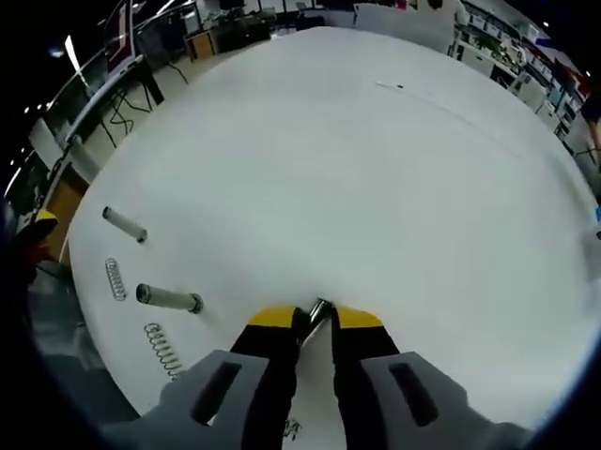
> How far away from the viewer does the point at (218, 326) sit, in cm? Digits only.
11.8
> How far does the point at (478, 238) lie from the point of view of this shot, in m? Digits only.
0.133
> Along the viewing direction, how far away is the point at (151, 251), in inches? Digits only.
5.8
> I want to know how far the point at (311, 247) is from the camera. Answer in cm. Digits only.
14.2
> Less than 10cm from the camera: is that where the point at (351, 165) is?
nope
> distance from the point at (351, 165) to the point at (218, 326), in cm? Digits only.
17.4
